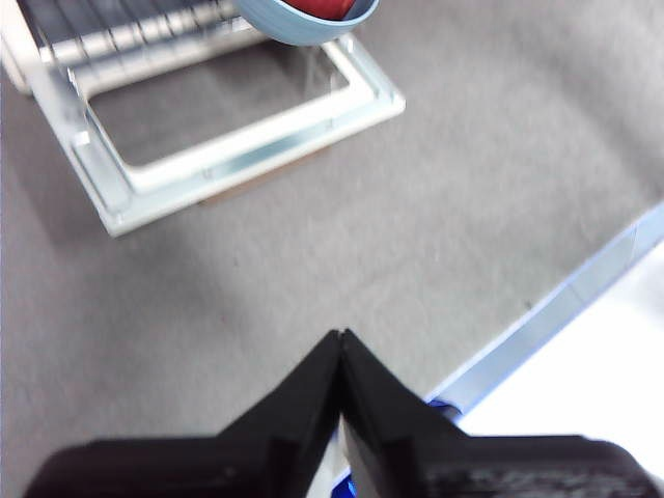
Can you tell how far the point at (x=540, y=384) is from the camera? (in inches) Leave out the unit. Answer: 16
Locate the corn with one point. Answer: corn not visible
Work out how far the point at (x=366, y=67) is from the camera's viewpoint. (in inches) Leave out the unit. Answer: 19
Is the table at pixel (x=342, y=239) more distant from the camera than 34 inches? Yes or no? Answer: no
